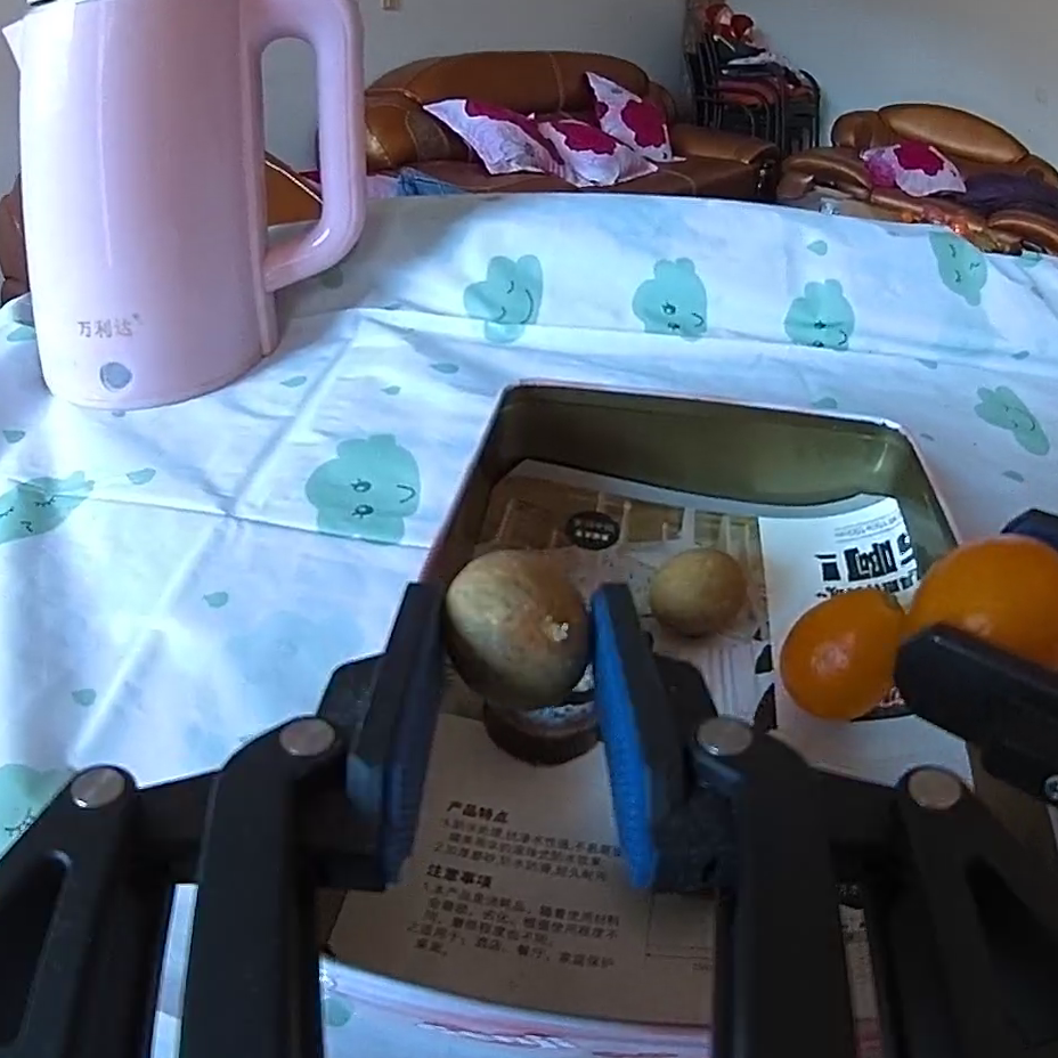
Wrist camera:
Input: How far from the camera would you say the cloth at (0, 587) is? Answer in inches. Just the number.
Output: 7.9
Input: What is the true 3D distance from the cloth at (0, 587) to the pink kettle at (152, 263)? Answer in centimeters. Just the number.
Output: 16.6
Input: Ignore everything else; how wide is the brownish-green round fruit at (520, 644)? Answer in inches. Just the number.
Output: 0.9
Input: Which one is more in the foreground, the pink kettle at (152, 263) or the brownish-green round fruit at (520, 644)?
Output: brownish-green round fruit
